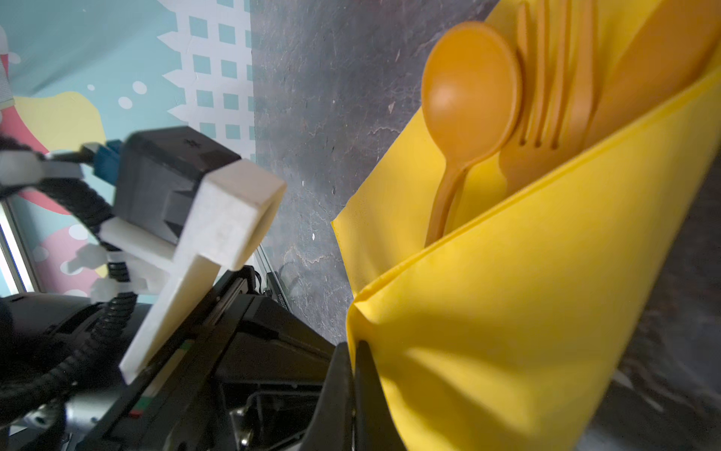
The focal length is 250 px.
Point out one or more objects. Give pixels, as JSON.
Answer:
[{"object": "knife", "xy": [655, 70]}]

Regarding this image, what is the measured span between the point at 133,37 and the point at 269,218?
590mm

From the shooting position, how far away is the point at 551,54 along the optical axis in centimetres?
7.6

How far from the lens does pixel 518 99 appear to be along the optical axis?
79 mm

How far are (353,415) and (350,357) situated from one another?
0.017 meters

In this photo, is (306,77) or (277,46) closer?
(306,77)

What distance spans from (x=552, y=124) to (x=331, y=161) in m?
0.165

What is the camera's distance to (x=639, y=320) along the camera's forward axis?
0.067m

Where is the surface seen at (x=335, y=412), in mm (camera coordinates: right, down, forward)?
(-5, 47, 64)

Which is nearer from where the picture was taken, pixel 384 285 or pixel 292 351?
pixel 384 285

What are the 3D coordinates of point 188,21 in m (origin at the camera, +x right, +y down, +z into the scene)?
(-0.319, -0.351, 0.485)

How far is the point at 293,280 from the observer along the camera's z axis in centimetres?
36.7

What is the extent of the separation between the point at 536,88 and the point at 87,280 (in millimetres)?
791

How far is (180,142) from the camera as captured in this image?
0.286 ft

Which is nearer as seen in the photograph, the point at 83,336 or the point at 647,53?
the point at 647,53

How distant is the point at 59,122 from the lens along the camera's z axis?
44.4 centimetres

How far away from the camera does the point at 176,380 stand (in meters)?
0.096

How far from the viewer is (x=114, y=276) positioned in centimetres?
10.4
